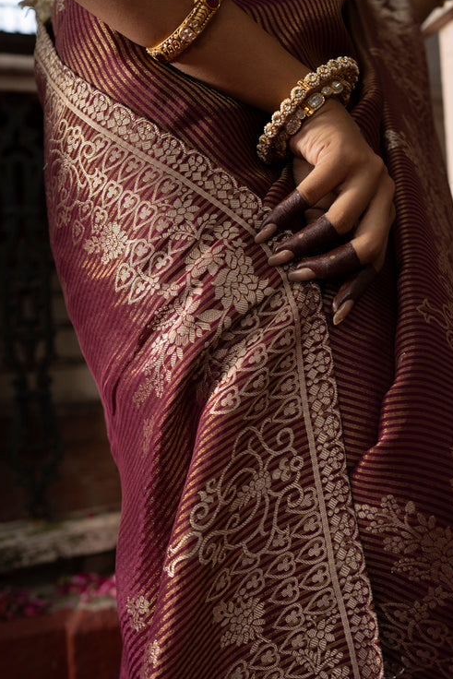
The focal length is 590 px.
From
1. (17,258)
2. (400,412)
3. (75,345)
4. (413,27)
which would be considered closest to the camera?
(400,412)

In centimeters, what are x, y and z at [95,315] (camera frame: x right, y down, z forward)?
(-13, -2, 61)

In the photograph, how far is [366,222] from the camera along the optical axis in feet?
1.73

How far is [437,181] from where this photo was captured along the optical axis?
72 cm

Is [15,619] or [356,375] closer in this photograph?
[356,375]

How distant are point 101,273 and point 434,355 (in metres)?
0.33

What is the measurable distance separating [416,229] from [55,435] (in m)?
1.03

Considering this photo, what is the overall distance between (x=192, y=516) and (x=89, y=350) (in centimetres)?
23

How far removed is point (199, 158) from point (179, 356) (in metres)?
0.19

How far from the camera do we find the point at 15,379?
137 centimetres

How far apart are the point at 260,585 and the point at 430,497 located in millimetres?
160

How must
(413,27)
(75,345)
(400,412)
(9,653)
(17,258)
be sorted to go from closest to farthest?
(400,412) → (413,27) → (9,653) → (17,258) → (75,345)

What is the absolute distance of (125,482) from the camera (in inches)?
23.4

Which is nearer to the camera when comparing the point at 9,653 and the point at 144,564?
the point at 144,564

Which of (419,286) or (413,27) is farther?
(413,27)

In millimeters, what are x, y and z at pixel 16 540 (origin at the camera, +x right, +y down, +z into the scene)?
(-409, 390, 1212)

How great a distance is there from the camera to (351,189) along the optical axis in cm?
52

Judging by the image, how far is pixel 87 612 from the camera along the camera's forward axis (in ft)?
3.71

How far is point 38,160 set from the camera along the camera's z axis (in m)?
1.29

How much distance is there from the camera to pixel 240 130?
580 millimetres

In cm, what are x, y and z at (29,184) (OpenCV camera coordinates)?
(-43, -34, 132)

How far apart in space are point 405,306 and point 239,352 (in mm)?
167

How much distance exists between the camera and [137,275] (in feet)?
1.85
